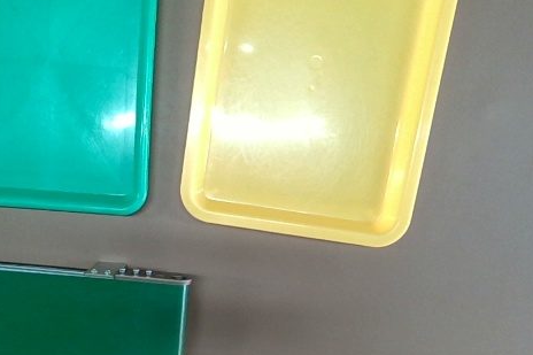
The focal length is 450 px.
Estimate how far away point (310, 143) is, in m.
0.519
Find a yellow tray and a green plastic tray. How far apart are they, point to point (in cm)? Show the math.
Yellow tray: pixel (321, 60), depth ≈ 50.4 cm
Green plastic tray: pixel (43, 46), depth ≈ 51.0 cm
Offset in the image plane ≈ 32.0 cm
Depth offset = 51.0 − 50.4 = 0.6 cm
Distance = √(offset in the image plane² + depth offset²) = √(32.0² + 0.6²) = 32.0 cm
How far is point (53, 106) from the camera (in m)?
0.521
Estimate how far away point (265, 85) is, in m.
0.510
